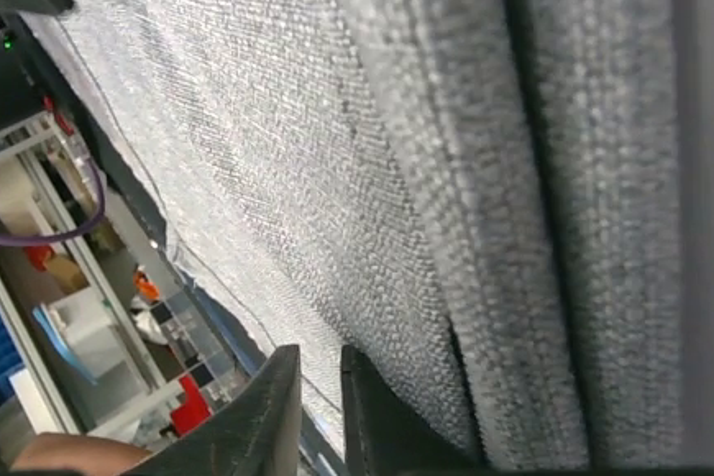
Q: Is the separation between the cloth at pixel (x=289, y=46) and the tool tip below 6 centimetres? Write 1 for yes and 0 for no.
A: 0
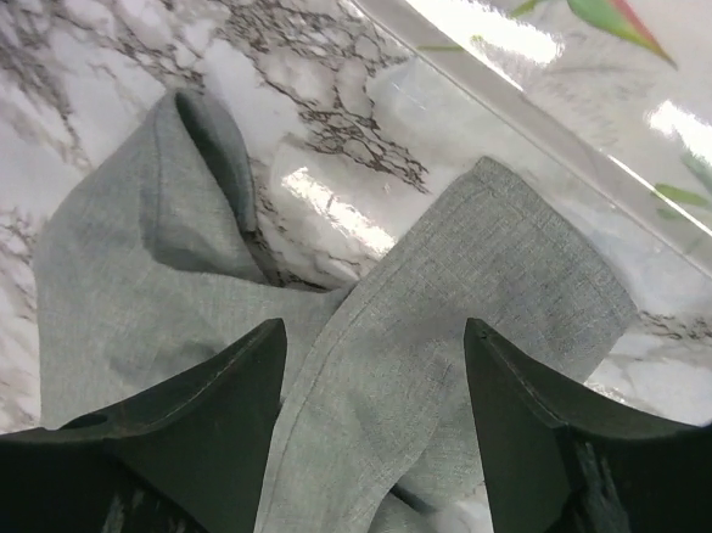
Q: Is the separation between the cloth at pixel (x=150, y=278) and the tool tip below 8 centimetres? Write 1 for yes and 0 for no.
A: 0
